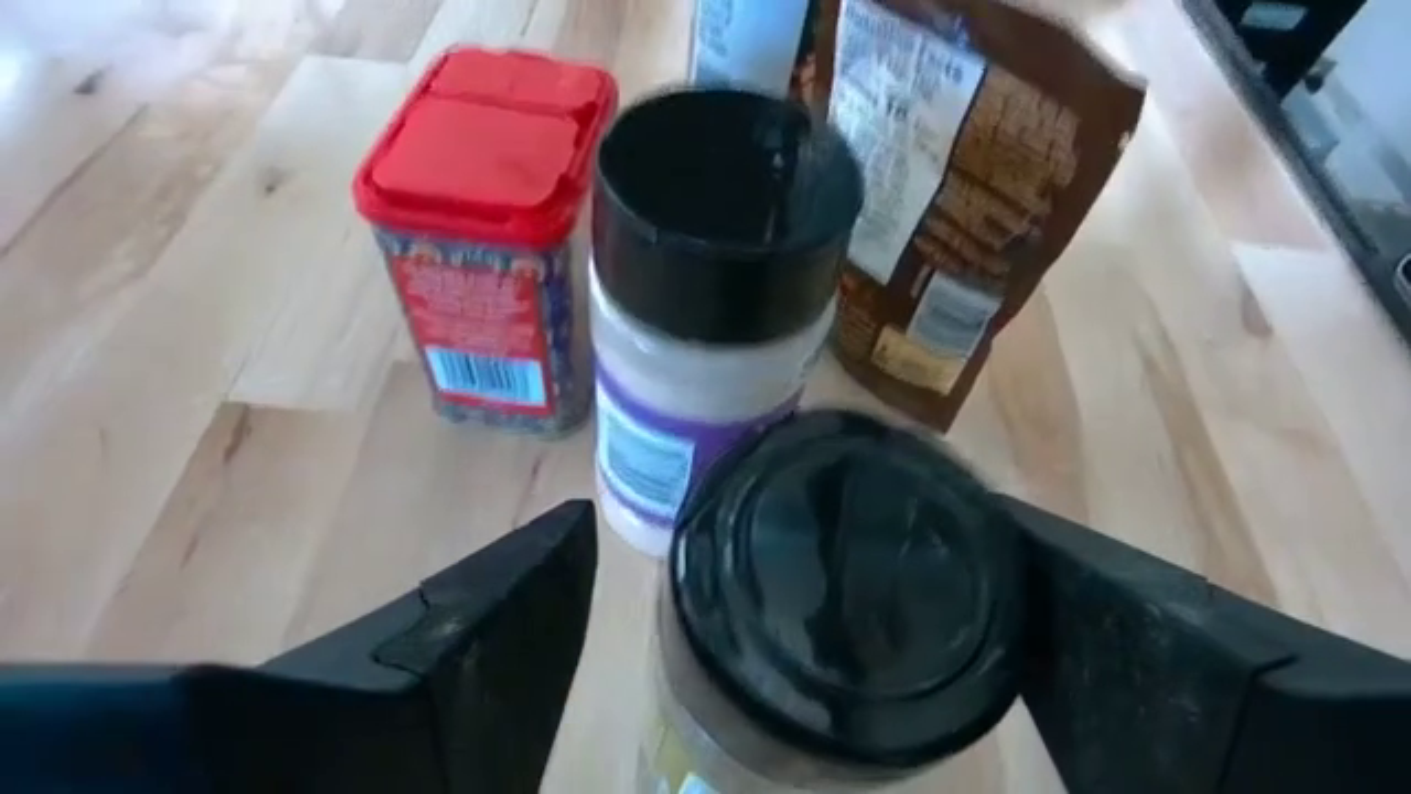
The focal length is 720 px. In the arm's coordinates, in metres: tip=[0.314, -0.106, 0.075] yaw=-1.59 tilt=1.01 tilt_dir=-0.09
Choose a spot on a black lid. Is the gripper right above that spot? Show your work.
Black lid: pixel (849, 578)
Going straight down, the gripper lands at: (776, 528)
Error right in the picture ~ 0.004 m
Error up in the picture ~ -0.017 m
Picture right, in the arm's axes = (cos(yaw), sin(yaw)) = (cos(-1.59), sin(-1.59)) = (-0.019, -1.000)
Picture up, in the arm's axes = (-sin(yaw), cos(yaw)) = (1.000, -0.019)
Move = error right * picture right + error up * picture up = 0.004 * (-0.019, -1.000) + (-0.017) * (1.000, -0.019) = (-0.017, -0.004) m
Target = tip + move = (0.314, -0.106) + (-0.017, -0.004) = (0.297, -0.110) m
Distance to move = sqrt((-0.017)**2 + (-0.004)**2) = 0.017 m
Lined up (within 0.02 m)? 0.017 < 0.02, so yes
